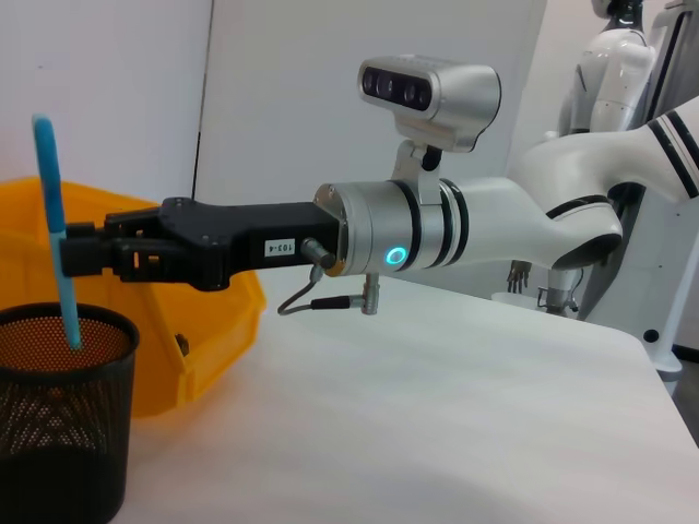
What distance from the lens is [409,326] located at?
706mm

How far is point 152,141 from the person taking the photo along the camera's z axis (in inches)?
29.58

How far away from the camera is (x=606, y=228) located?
427 millimetres

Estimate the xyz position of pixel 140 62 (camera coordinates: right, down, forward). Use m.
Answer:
(-0.206, -0.206, 0.684)

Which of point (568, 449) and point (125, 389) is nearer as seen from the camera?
point (125, 389)

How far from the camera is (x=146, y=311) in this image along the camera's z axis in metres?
0.42

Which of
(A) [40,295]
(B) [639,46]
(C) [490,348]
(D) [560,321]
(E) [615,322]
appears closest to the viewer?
(A) [40,295]

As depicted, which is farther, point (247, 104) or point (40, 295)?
point (247, 104)

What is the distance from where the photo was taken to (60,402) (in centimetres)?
32.6

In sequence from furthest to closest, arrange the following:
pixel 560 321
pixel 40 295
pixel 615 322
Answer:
pixel 615 322
pixel 560 321
pixel 40 295

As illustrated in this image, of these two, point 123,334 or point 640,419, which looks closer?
point 123,334

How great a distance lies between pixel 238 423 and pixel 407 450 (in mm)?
125

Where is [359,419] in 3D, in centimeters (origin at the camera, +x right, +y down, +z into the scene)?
(1.4, 12.0, 51.6)

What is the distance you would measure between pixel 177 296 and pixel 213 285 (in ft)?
0.74

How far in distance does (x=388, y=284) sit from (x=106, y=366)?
1.711ft

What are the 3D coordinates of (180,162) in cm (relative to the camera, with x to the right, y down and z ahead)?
(-20.3, -12.9, 83.7)

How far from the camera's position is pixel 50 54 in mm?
549

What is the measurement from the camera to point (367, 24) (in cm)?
79.3

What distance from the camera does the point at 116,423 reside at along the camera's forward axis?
356 millimetres

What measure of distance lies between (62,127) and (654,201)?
1.68 metres

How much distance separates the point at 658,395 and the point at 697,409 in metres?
1.55

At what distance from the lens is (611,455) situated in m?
0.53

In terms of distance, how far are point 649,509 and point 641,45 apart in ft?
5.23
